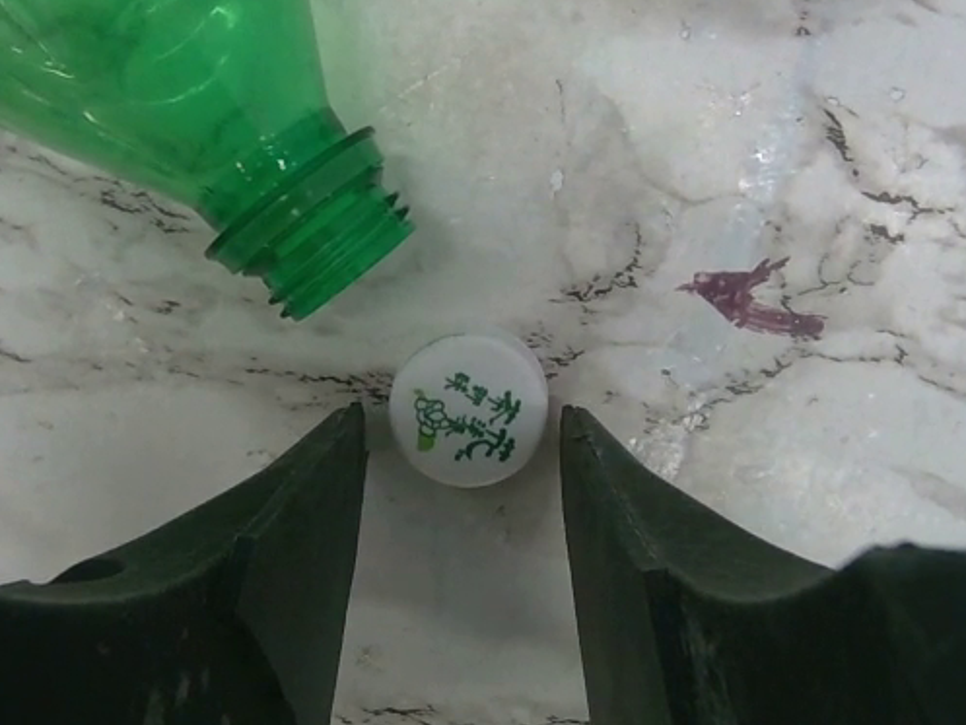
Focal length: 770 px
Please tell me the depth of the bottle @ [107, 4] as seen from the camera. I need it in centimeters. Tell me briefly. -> From where the picture was taken, the bottle @ [107, 4] is about 9.3 cm away.
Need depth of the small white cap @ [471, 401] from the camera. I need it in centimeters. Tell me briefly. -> Looking through the camera, the small white cap @ [471, 401] is about 14.2 cm away.
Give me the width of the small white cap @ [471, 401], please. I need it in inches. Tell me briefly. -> A grasp on the small white cap @ [471, 401] requires a jaw opening of about 1.2 in.
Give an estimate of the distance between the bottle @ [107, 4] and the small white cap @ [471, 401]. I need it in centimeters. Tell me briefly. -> The bottle @ [107, 4] and the small white cap @ [471, 401] sit about 8.5 cm from each other.
